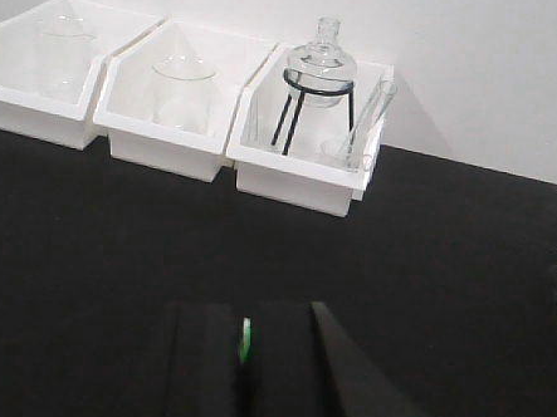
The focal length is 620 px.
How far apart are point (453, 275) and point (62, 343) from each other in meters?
0.384

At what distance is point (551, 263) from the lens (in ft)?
2.279

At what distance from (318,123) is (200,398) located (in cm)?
64.1

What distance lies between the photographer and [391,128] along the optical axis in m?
0.865

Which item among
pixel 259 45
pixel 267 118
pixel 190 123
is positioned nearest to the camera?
pixel 190 123

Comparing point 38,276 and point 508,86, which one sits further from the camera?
point 508,86

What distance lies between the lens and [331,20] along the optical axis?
2.186ft

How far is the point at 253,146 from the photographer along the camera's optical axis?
0.714 meters

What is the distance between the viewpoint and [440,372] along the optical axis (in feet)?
1.747

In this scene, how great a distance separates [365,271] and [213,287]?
0.156 metres

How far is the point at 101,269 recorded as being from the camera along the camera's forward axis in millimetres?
566

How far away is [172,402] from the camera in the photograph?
9.1 centimetres

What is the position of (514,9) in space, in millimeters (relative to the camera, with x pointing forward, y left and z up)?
(755, -280, 238)

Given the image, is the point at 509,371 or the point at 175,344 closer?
the point at 175,344

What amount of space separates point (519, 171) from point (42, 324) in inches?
25.23

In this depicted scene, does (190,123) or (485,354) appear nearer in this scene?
(485,354)

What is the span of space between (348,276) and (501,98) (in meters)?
0.358

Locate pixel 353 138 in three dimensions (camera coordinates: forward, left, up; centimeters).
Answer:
(73.3, -8.8, 8.2)

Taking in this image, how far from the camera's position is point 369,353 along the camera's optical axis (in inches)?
21.06

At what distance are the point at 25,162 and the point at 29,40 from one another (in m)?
0.182

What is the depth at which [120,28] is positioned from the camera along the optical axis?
852mm

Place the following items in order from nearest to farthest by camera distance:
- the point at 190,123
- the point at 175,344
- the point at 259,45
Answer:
the point at 175,344
the point at 190,123
the point at 259,45

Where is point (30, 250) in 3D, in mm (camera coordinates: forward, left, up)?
(572, 231, -40)
